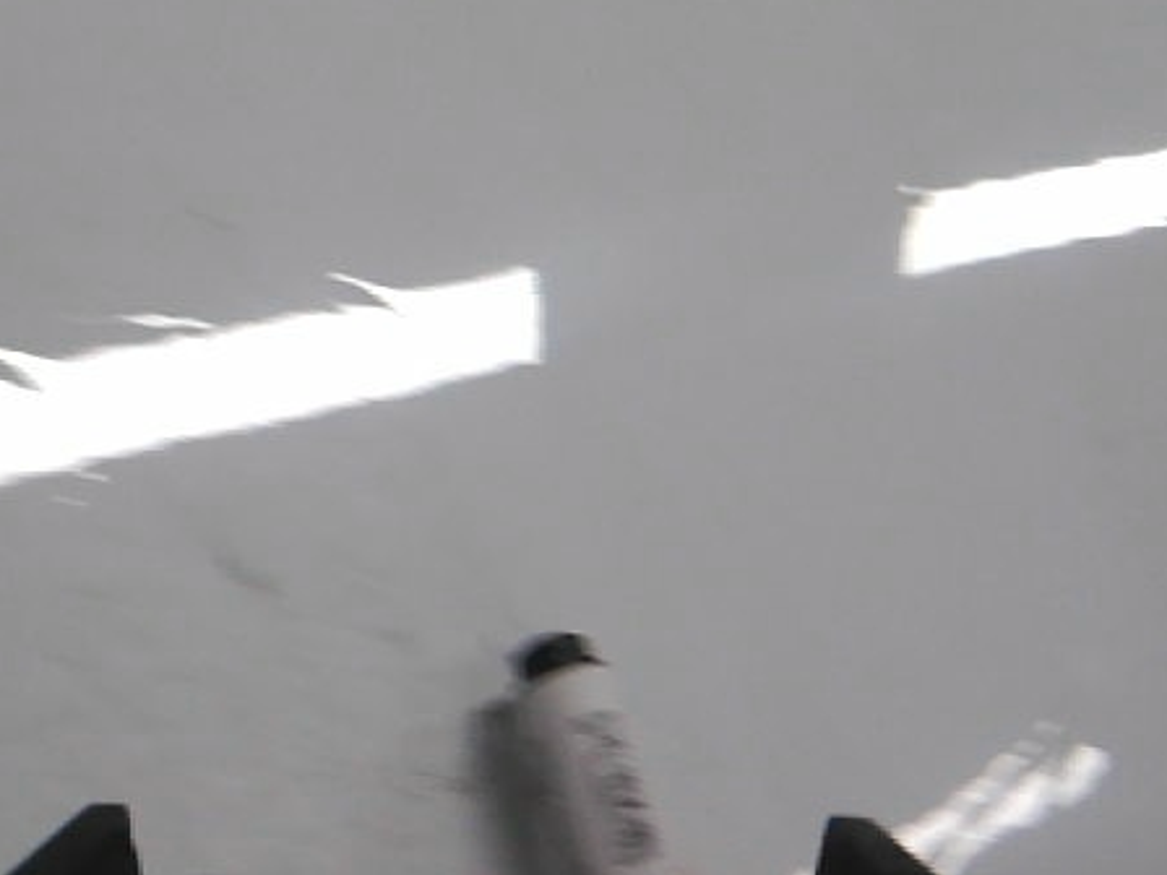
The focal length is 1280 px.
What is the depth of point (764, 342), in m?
0.28
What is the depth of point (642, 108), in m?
0.29
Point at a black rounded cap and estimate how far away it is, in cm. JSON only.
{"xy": [556, 652], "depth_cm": 23.1}
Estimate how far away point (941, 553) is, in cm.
27.6
